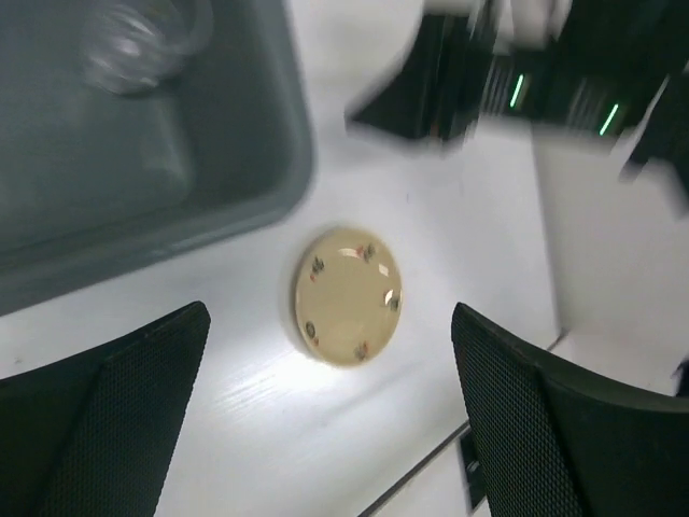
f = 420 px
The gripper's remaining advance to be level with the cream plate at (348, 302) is 7.4 in.
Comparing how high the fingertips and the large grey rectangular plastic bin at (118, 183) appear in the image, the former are lower.
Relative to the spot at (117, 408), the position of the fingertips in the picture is higher.
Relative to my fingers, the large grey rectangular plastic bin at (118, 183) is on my left.
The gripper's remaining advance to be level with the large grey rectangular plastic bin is 6.8 in.
